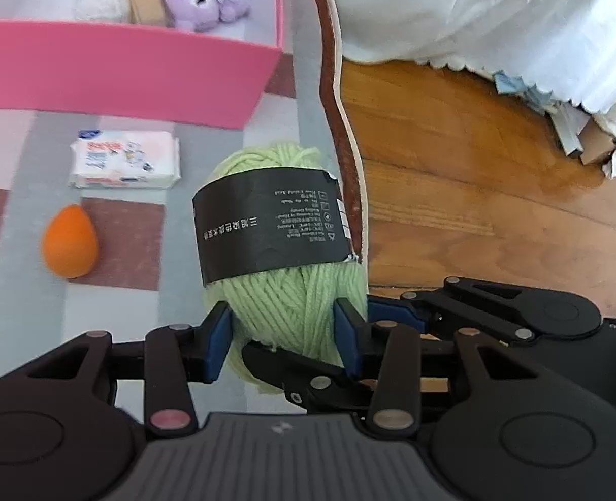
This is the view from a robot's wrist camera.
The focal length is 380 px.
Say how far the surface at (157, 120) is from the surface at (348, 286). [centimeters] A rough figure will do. ~24cm.
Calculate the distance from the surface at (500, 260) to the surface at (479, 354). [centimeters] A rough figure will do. ~38cm.
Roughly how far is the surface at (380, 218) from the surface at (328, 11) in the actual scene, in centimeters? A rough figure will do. ~24cm.
